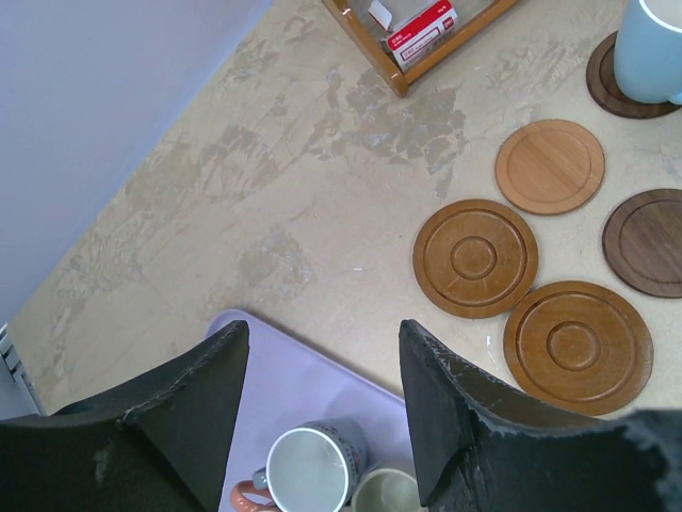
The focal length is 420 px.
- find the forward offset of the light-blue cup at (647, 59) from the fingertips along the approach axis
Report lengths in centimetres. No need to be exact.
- 22 cm
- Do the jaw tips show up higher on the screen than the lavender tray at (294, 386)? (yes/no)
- yes
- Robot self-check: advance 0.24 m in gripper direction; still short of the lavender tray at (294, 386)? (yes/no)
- no
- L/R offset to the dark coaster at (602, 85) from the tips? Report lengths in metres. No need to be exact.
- 0.24 m right
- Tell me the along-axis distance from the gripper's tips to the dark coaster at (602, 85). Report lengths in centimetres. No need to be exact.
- 28 cm
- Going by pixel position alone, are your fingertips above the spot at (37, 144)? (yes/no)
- no
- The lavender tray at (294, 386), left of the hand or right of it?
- left
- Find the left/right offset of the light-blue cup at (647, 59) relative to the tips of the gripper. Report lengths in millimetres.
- 228 mm right
